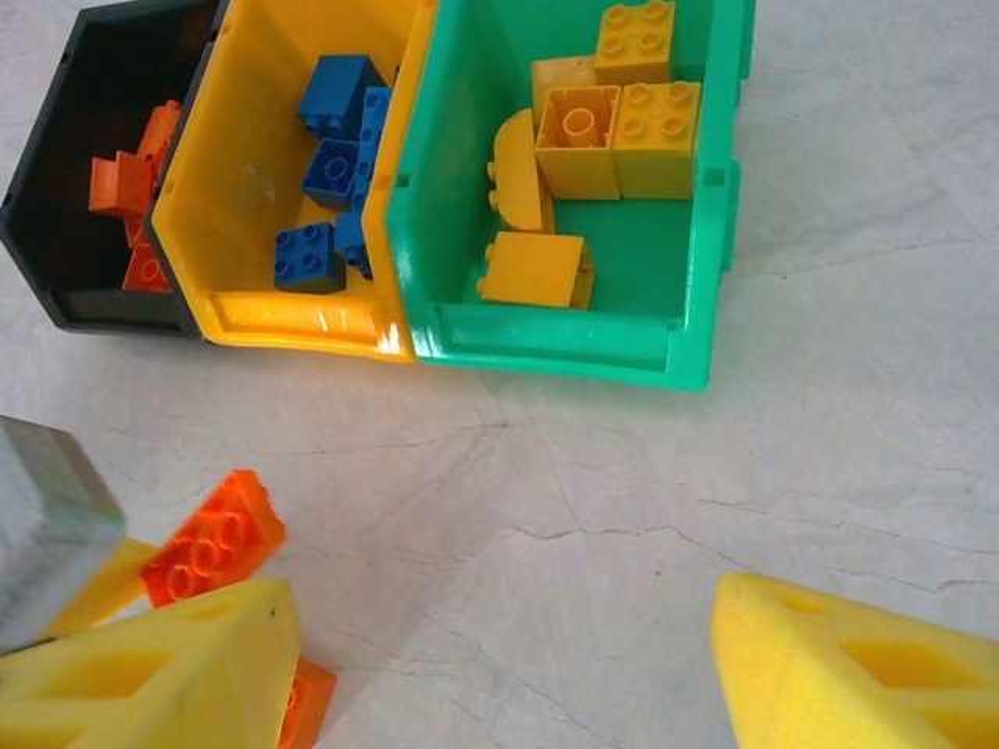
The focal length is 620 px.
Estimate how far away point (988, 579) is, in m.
0.204
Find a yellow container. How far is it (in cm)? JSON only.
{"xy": [230, 194], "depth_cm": 29.9}
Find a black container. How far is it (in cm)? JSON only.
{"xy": [136, 55], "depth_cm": 36.0}
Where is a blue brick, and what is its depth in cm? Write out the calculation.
Pixel: (331, 108)
Edge pixels: (322, 137), (358, 55)
Apparent size = √((358 − 322)² + (137 − 55)²) = 90 px
Physical size ≈ 4.6 cm
Depth = focal length × physical size / apparent size = 620 × 4.6 / 90 = 31.7 cm
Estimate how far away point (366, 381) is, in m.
0.310
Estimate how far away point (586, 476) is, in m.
0.260
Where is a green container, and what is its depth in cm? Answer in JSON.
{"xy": [661, 250], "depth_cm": 27.3}
